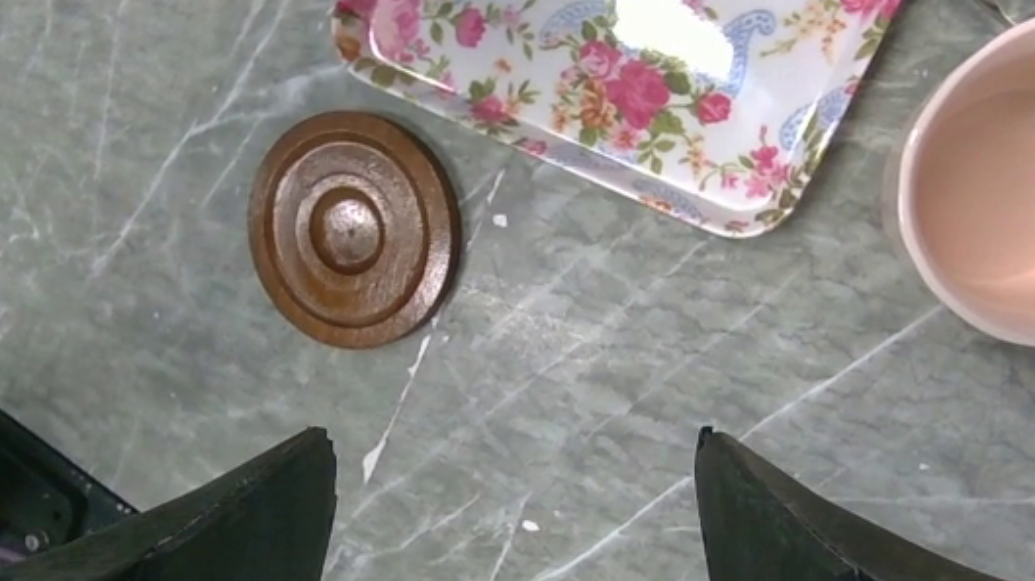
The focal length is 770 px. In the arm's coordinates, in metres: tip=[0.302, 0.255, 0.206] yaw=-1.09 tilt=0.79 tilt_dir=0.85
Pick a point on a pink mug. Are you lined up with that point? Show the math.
Pink mug: at (1020, 173)
Where the gripper would land, going straight down: (687, 329)
Offset right in the picture: about 0.117 m
Offset up in the picture: about 0.062 m
Picture right, in the arm's axes = (cos(yaw), sin(yaw)) = (cos(-1.09), sin(-1.09)) = (0.462, -0.887)
Picture up, in the arm's axes = (-sin(yaw), cos(yaw)) = (0.887, 0.462)
Move = offset right * picture right + offset up * picture up = 0.117 * (0.462, -0.887) + 0.062 * (0.887, 0.462) = (0.109, -0.075) m
New position = tip + move = (0.302, 0.255) + (0.109, -0.075) = (0.411, 0.180) m
Length of the move = sqrt(0.109^2 + (-0.075)^2) = 0.132 m
Lined up (within 0.02 m)? 0.132 >= 0.02, so no
